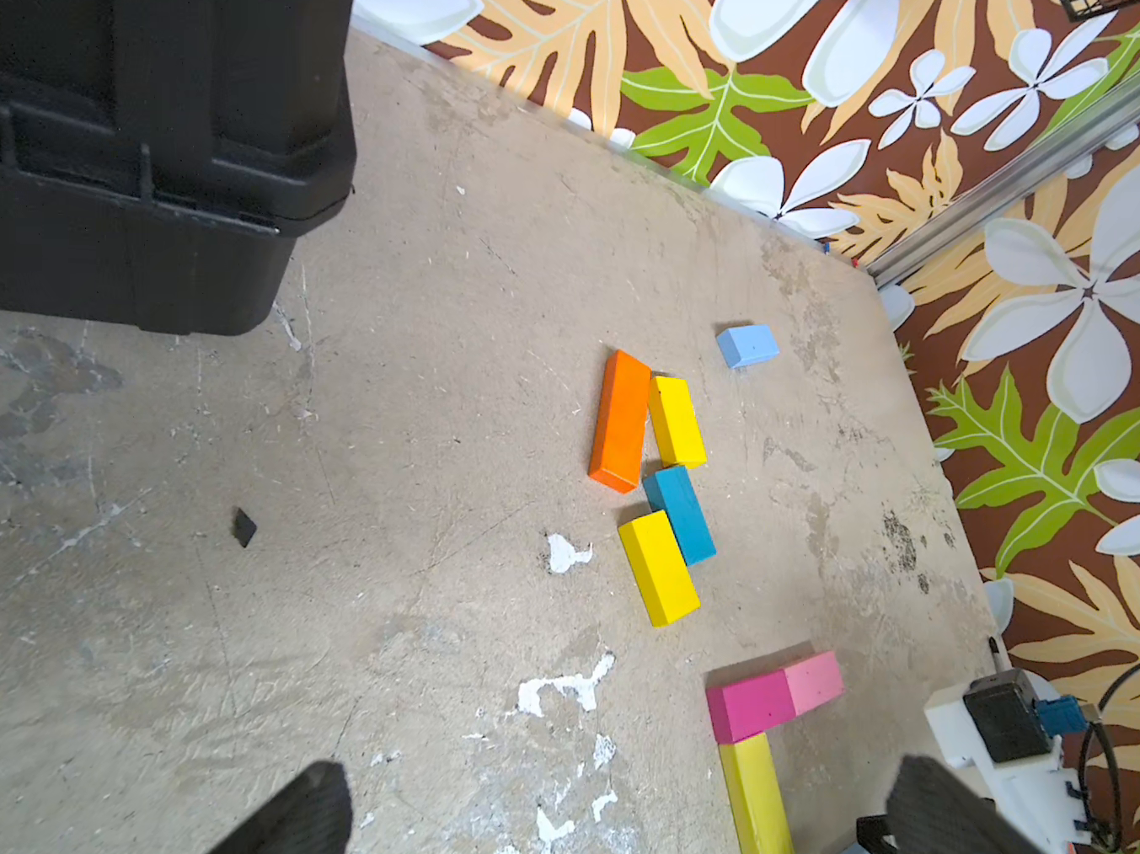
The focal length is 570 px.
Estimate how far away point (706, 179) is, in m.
0.60
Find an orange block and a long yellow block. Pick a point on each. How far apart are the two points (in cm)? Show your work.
Orange block: at (621, 423), depth: about 35.9 cm
Long yellow block: at (745, 760), depth: about 32.9 cm
Offset in the image plane: about 19.9 cm
Depth offset = 35.9 - 32.9 = 3.0 cm
Total distance = sqrt(offset in the image plane^2 + depth offset^2) = sqrt(19.9^2 + 3.0^2) = 20.1 cm
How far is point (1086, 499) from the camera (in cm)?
62.8
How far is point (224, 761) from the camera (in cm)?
20.3
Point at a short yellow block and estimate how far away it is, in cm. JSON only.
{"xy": [649, 535], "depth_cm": 33.9}
